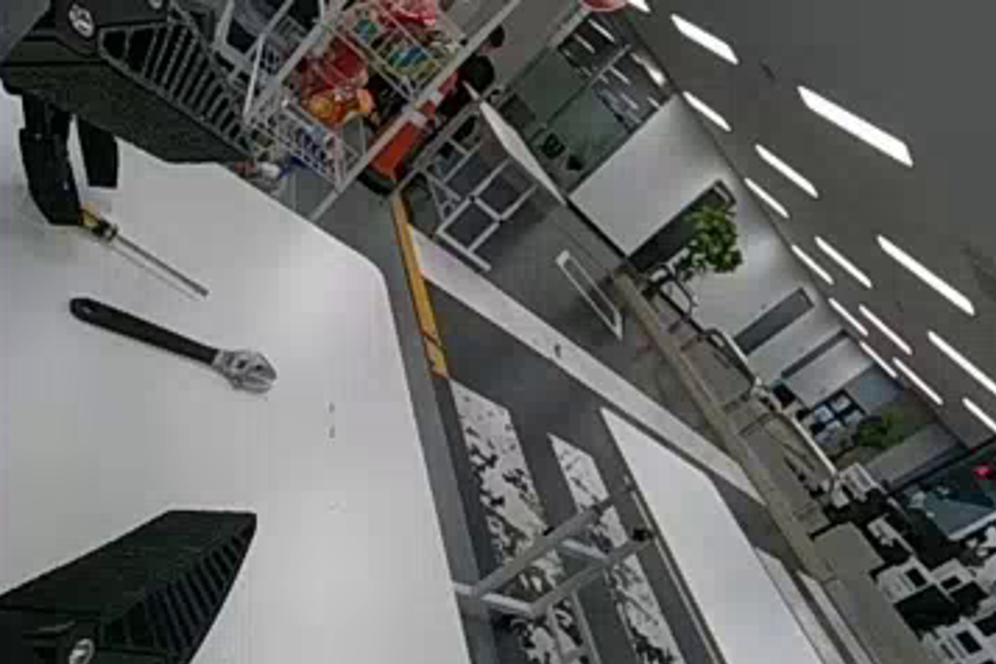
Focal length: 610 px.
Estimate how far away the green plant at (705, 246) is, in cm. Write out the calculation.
True span ≈ 75.9 cm
Opposite edges: (698, 210), (711, 273)
Apparent span = sqrt((711 - 698)^2 + (273 - 210)^2) = 64 px
Depth = focal length * true span / apparent span = 610 * 75.9 / 64 = 723.4 cm
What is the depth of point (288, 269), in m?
0.815
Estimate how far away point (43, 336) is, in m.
0.472
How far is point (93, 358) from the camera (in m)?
0.493
